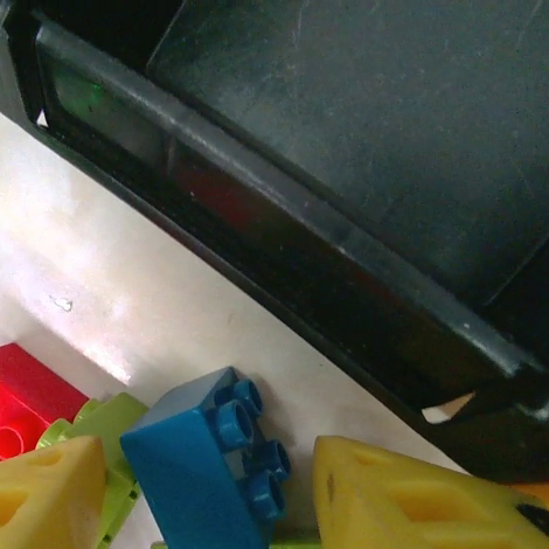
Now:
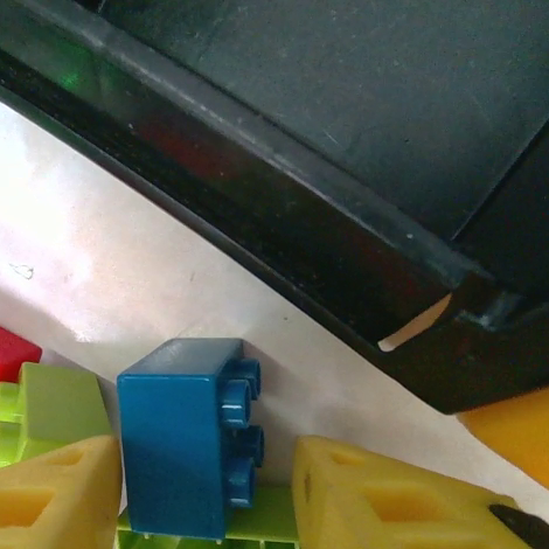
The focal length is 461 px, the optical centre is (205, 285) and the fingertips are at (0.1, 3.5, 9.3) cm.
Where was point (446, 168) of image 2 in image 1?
[486, 233]
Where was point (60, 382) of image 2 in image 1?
[105, 414]
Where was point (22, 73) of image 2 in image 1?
[86, 133]
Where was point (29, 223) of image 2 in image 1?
[70, 258]
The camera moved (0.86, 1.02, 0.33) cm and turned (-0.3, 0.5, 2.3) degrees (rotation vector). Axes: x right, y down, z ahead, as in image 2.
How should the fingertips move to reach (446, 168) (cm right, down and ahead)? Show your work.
Match in image 1: (486, 233)
Lens distortion: small
Without the rotation = (486, 233) rotated by (0.3, -0.5, -2.3) degrees = (478, 220)
Shift in y = 220 - 168 = 52 px
Pixels from centre = 220 - 285 = -65 px
Depth = (focal length * move down - pixels from centre * move ahead) / shift = (461 * 1.02 - (-65) * 0.33) / 52 = (470.22 - (-21.45)) / 52 = 491.67 / 52 = 9.5 cm
Right of the camera = (x - centre x) * depth / focal length = (446 - 205) * 9.5 / 461 = 5.0 cm
Down from the camera = (y - centre y) * depth / focal length = (168 - 285) * 9.5 / 461 = -2.4 cm
Offset = (right, down, depth) - fingertips = (5.0, -2.4, 9.5) - (0.1, 3.5, 9.3) = (4.9, -5.9, 0.2) cm
If I closed now, would that point be between the fingertips? no
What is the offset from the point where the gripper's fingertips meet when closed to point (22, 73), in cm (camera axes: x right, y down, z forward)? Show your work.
Match in image 1: (86, 133)
Lens distortion: small
Without the rotation = (86, 133) rotated by (0.3, -0.5, -2.3) degrees = (75, 135)
Shift in y = 135 - 73 = 62 px
Pixels from centre = 135 - 285 = -150 px
Depth = (focal length * move down - pixels from centre * move ahead) / shift = (461 * 1.02 - (-150) * 0.33) / 62 = (470.22 - (-49.5)) / 62 = 519.72 / 62 = 8.4 cm
Right of the camera = (x - centre x) * depth / focal length = (22 - 205) * 8.4 / 461 = -3.3 cm
Down from the camera = (y - centre y) * depth / focal length = (73 - 285) * 8.4 / 461 = -3.9 cm
Offset = (right, down, depth) - fingertips = (-3.3, -3.9, 8.4) - (0.1, 3.5, 9.3) = (-3.4, -7.4, -0.9) cm
If I closed now, would that point be between the fingertips? no
